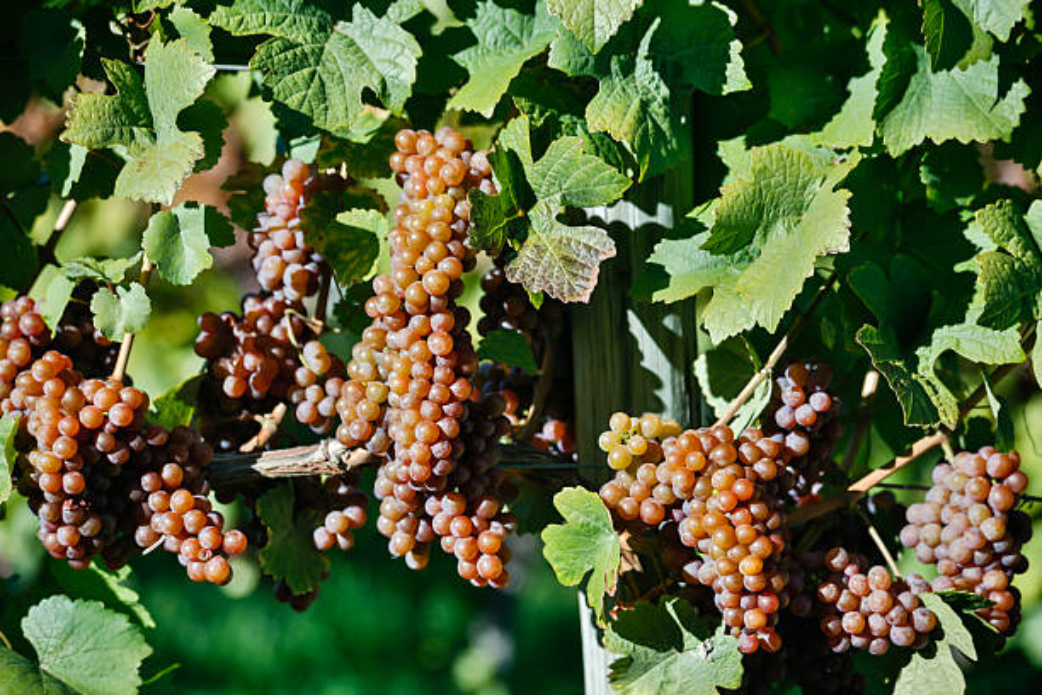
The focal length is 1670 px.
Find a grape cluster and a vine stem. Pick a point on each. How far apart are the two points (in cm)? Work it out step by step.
Grape cluster: pixel (709, 511), depth ≈ 76.6 cm
Vine stem: pixel (775, 355), depth ≈ 79.4 cm
Difference across the image ≈ 8.0 cm
Depth difference = 79.4 − 76.6 = 2.8 cm
Straight-line distance = √(difference across the image² + depth difference²) = √(8.0² + 2.8²) = 8.5 cm
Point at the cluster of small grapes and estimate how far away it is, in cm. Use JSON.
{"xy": [429, 373], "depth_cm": 75.5}
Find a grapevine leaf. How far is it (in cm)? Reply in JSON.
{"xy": [763, 239], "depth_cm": 78.4}
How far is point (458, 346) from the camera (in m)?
0.765
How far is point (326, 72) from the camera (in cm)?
77.7
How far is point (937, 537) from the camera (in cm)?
81.2
